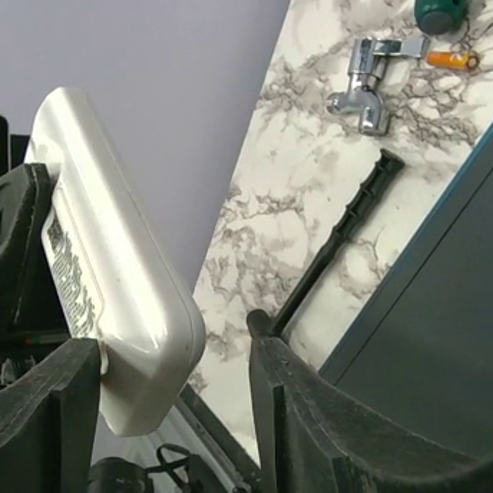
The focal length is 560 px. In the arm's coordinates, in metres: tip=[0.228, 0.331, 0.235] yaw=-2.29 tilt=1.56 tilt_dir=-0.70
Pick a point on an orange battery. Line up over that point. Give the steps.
Orange battery: pixel (442, 59)
Going straight down, the gripper lands at: (175, 352)
Gap right in the image ≈ 0.012 m
Gap up in the image ≈ 0.290 m
Image right, in the arm's axes = (cos(yaw), sin(yaw)) = (cos(-2.29), sin(-2.29)) = (-0.659, -0.752)
Image up, in the arm's axes = (-sin(yaw), cos(yaw)) = (0.752, -0.659)
Move = gap right × image right + gap up × image up = 0.012 × (-0.659, -0.752) + 0.290 × (0.752, -0.659) = (0.210, -0.200) m
Goal = tip + move = (0.228, 0.331) + (0.210, -0.200) = (0.438, 0.131) m
Length of the move = √(0.210² + (-0.200)²) = 0.290 m
Lined up before moving (within 0.02 m)? 0.290 ≥ 0.02, so no
